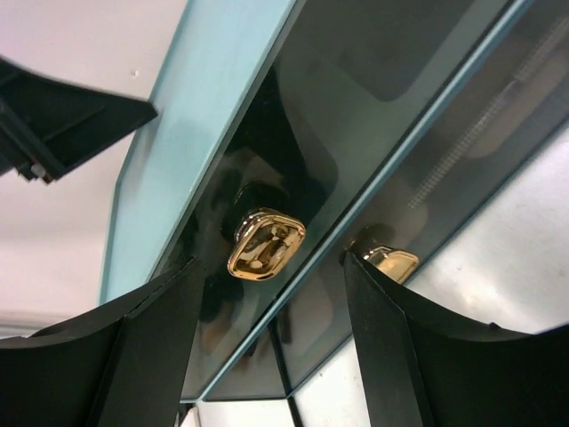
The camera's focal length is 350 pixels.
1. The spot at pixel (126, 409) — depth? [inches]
3.0
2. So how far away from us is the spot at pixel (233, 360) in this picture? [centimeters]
22.2
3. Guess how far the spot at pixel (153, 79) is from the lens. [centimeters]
60.6
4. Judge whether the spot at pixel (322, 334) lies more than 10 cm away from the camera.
Yes
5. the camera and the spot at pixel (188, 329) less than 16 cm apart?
Yes
